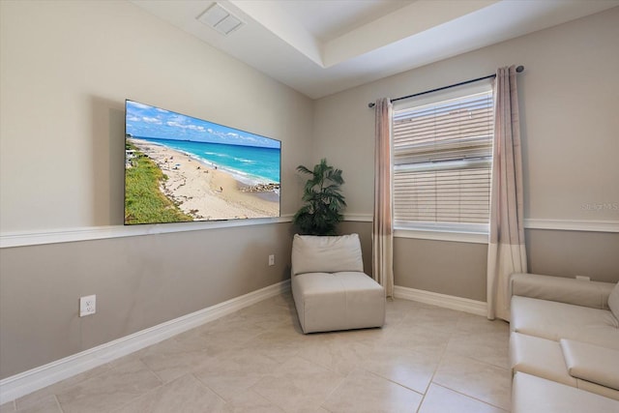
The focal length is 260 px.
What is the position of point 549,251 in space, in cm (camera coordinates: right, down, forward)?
(207, 39, 221)

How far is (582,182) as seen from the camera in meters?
2.09

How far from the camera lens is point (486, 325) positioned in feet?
7.53

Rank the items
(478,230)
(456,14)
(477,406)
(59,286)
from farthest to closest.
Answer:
(478,230) → (456,14) → (59,286) → (477,406)

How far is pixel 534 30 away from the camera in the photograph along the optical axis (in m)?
2.25

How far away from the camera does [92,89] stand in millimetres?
1732

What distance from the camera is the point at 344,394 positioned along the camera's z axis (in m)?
1.47

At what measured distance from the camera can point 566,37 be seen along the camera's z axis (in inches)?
84.9

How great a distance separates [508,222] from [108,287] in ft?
10.7

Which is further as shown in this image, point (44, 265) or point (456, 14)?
point (456, 14)

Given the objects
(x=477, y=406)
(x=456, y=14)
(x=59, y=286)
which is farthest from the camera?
(x=456, y=14)

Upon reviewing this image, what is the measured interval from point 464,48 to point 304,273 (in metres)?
2.72

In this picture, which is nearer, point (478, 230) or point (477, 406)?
point (477, 406)

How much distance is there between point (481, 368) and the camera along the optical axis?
1.69 meters

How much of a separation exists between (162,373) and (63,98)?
6.09 ft

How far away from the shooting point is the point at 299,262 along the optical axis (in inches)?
103

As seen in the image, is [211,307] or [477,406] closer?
[477,406]

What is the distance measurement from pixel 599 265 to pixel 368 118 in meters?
2.50

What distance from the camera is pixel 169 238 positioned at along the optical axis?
7.05 ft

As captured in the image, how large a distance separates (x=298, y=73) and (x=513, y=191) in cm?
248

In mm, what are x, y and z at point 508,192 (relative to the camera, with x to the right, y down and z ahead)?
(1773, -121, 2295)

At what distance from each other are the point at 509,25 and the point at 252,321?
3425 millimetres

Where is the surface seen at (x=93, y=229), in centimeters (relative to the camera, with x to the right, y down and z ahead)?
(-146, 16, 174)
